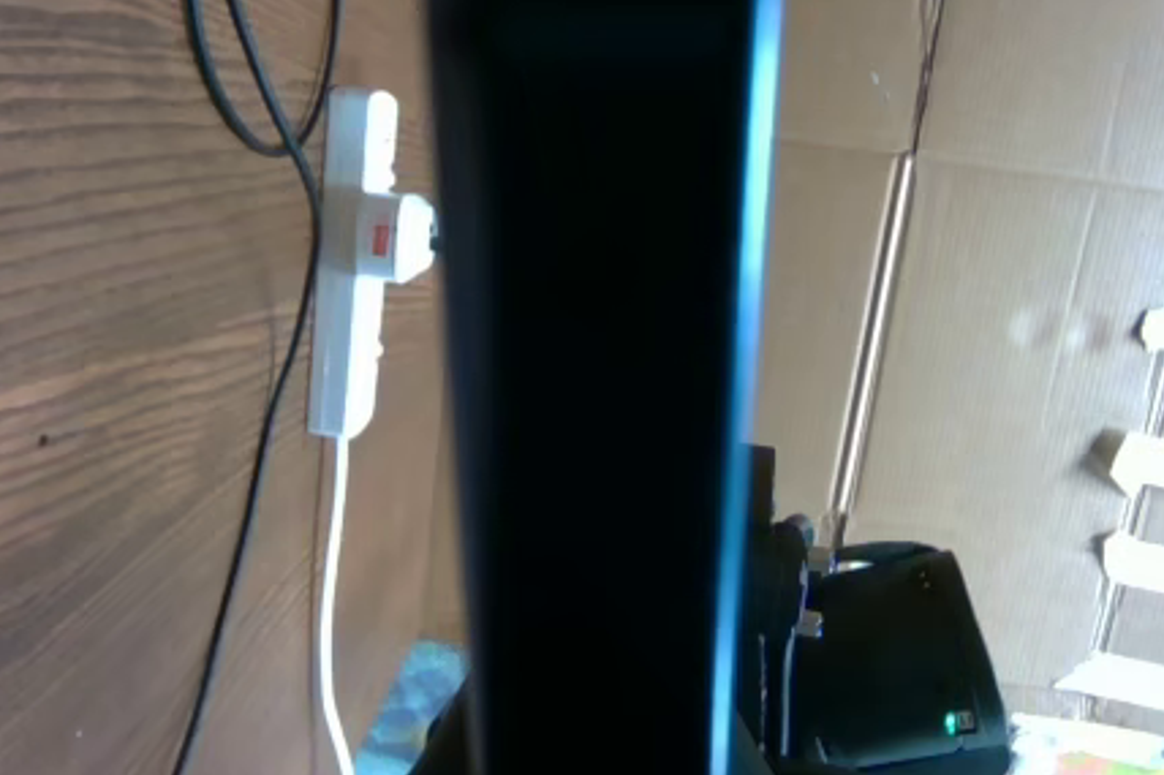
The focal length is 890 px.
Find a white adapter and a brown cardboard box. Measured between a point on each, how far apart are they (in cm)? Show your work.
White adapter: at (379, 224), depth ≈ 48.7 cm
Brown cardboard box: at (1124, 142), depth ≈ 86.9 cm
Gap across the image ≈ 65.0 cm
Depth gap = 86.9 - 48.7 = 38.2 cm
Straight-line distance = sqrt(gap across the image^2 + depth gap^2) = sqrt(65.0^2 + 38.2^2) = 75.4 cm
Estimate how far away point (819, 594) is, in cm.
25.5
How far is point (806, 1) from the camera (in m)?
0.863
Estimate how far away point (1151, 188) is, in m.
0.875
